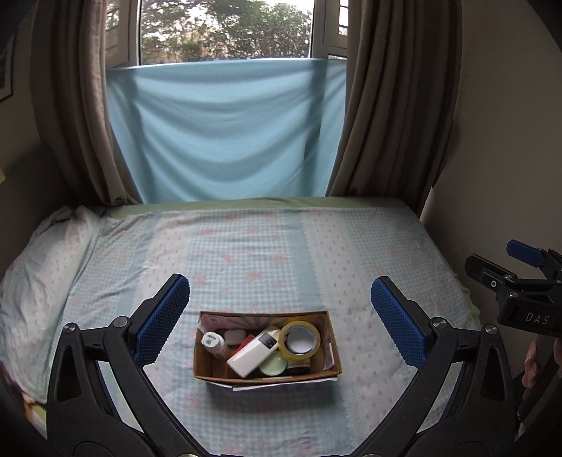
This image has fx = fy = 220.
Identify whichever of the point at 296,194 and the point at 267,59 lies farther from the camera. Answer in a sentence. When the point at 296,194 and the point at 267,59 are compared by camera distance, the farther is the point at 296,194.
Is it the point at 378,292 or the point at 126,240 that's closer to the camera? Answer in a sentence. Weighing the point at 378,292 against the point at 126,240 for camera distance, the nearer is the point at 378,292.
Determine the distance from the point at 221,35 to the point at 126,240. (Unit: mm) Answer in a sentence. The straight-line distance between the point at 221,35 and the point at 126,240 is 993 millimetres.
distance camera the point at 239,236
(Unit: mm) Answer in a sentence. The camera sees the point at 239,236 at a depth of 789 millimetres.
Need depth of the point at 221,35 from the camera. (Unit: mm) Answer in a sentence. The estimated depth of the point at 221,35 from the camera is 701 millimetres.
